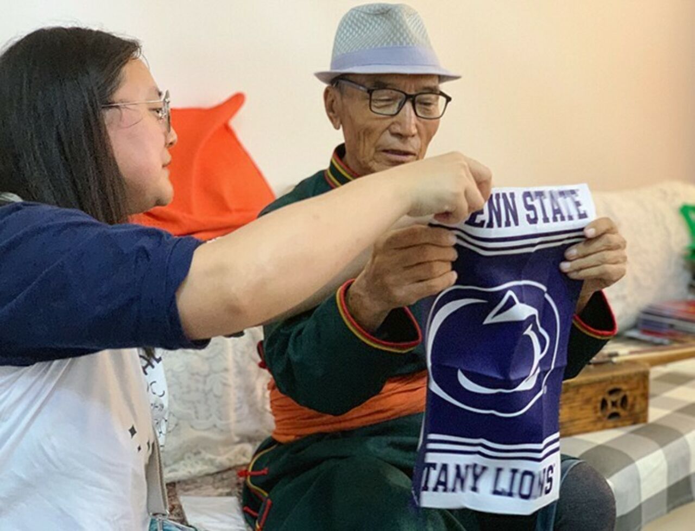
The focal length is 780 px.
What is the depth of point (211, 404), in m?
1.688
